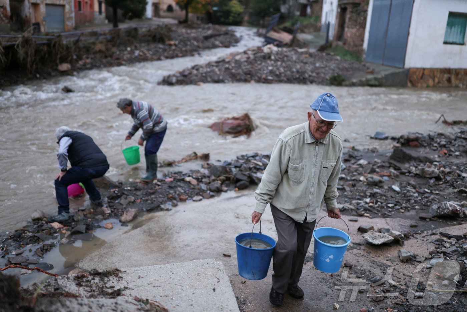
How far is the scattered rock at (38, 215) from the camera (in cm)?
488.7
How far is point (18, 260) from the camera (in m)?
3.971
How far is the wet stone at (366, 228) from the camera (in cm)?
427.7
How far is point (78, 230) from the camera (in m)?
4.633
